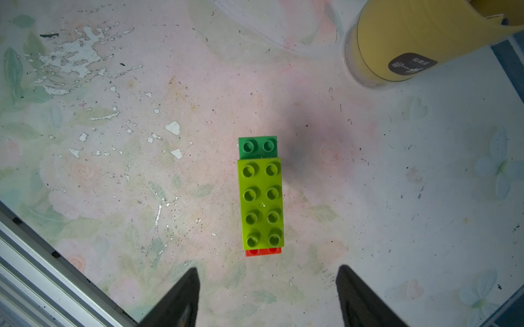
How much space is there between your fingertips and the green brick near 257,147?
8.9 centimeters
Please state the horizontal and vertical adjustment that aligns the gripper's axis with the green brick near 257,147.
0.7 centimeters left, 3.4 centimeters up
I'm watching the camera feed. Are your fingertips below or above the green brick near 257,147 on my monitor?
below
